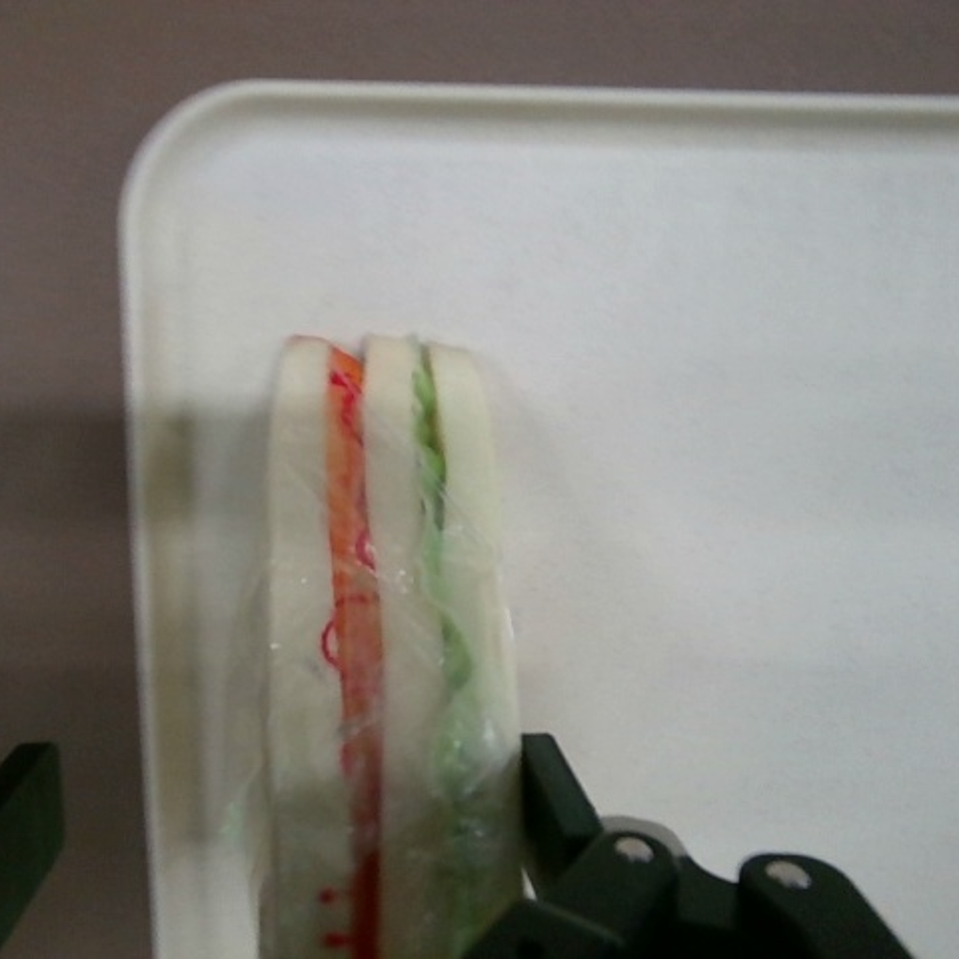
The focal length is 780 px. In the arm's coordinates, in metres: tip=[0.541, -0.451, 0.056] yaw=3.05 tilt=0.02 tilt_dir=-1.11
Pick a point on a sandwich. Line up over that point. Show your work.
Sandwich: pixel (380, 658)
Where the gripper would land: (337, 737)
Gap right in the image ≈ 0.010 m
Gap up in the image ≈ 0.026 m
Image right, in the arm's axes = (cos(yaw), sin(yaw)) = (cos(3.05), sin(3.05)) = (-0.996, 0.091)
Image up, in the arm's axes = (-sin(yaw), cos(yaw)) = (-0.091, -0.996)
Move = gap right × image right + gap up × image up = 0.010 × (-0.996, 0.091) + 0.026 × (-0.091, -0.996) = (-0.012, -0.025) m
New position = tip + move = (0.541, -0.451) + (-0.012, -0.025) = (0.529, -0.476) m
Distance to move = √((-0.012)² + (-0.025)²) = 0.028 m
Lined up before the move (within 0.02 m)? 0.028 ≥ 0.02, so no
